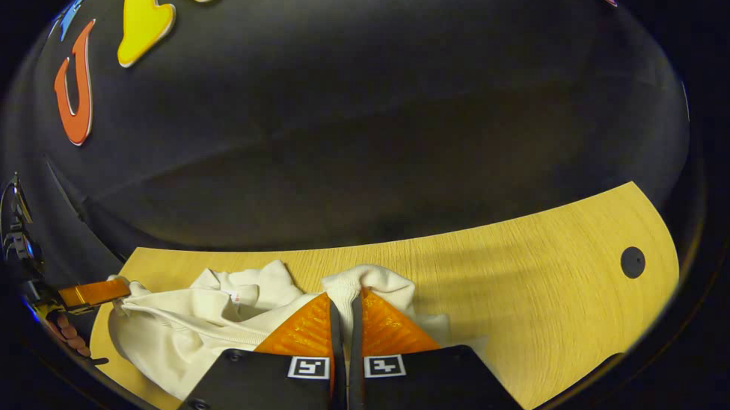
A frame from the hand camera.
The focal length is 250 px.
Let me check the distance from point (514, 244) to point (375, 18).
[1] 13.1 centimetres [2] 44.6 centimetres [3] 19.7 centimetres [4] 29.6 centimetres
4
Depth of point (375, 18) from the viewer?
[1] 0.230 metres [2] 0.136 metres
2
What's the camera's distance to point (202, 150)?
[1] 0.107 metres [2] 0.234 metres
2
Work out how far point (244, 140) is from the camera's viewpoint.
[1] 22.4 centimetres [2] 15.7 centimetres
1
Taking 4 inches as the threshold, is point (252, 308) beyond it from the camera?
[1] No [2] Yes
2
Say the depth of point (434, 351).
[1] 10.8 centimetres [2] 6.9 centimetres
2
